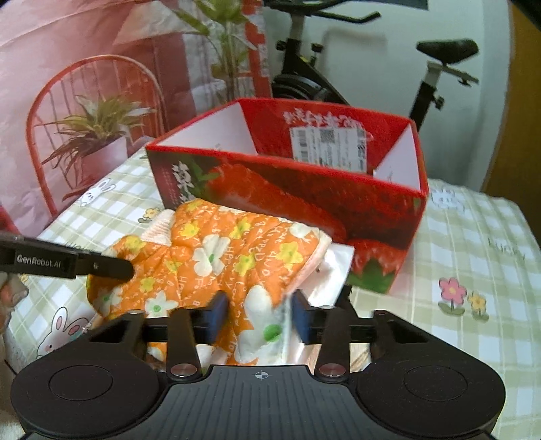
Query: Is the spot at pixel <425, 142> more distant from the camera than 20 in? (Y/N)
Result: Y
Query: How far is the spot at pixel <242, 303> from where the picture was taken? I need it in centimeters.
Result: Approximately 13.8 cm
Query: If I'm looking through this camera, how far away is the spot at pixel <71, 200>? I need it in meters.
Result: Approximately 0.528 m
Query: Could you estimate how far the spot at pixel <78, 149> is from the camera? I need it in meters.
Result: Approximately 0.491 m
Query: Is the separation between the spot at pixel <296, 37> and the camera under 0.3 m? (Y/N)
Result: N
